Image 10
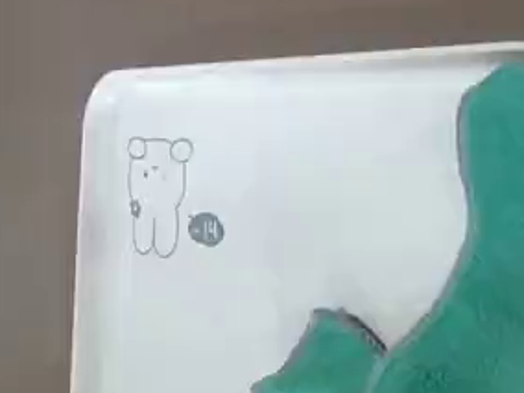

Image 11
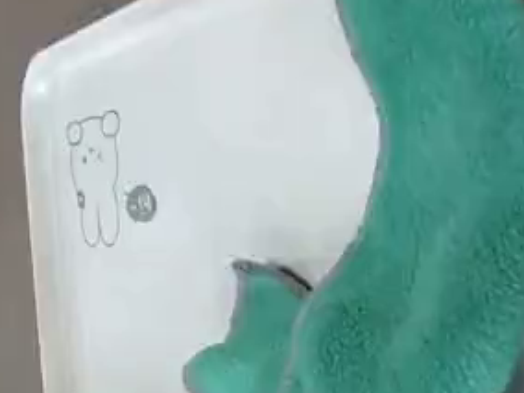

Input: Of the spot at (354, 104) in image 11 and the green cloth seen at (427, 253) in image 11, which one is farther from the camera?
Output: the spot at (354, 104) in image 11
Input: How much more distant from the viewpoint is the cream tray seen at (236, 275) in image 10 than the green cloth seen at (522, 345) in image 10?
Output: ~14.3 cm
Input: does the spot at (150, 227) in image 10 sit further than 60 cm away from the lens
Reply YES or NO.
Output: NO
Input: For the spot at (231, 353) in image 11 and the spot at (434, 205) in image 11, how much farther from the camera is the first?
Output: ~8.9 cm
